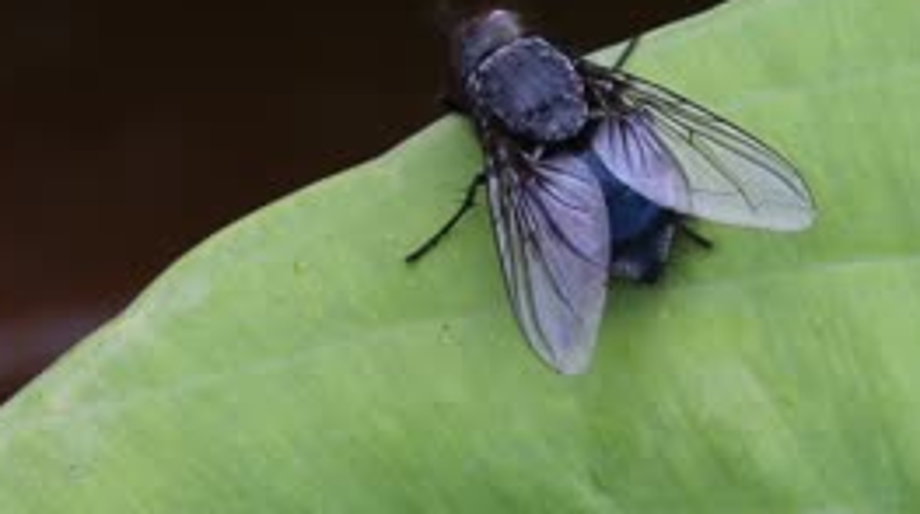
**Question:** Does the width of the fly at (596, 176) exceed 2.2 centimetres?
**Answer:** no

**Question:** Estimate the distance from the camera to the fly at (596, 176). A rough figure will do.
**Answer:** 12 centimetres

